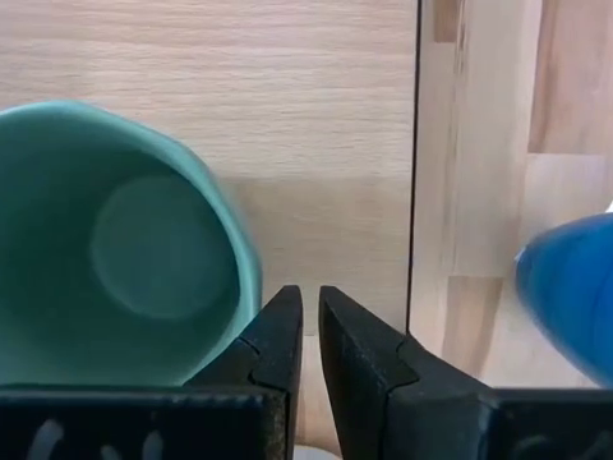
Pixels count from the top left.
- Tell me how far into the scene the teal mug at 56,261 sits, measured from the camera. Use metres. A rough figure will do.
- Approximately 0.16 meters
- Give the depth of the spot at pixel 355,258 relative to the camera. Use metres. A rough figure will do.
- Approximately 0.19 meters
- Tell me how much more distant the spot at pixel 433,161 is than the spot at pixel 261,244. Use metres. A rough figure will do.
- Approximately 0.05 meters
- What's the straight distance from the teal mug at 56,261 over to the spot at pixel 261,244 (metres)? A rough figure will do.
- Approximately 0.08 meters
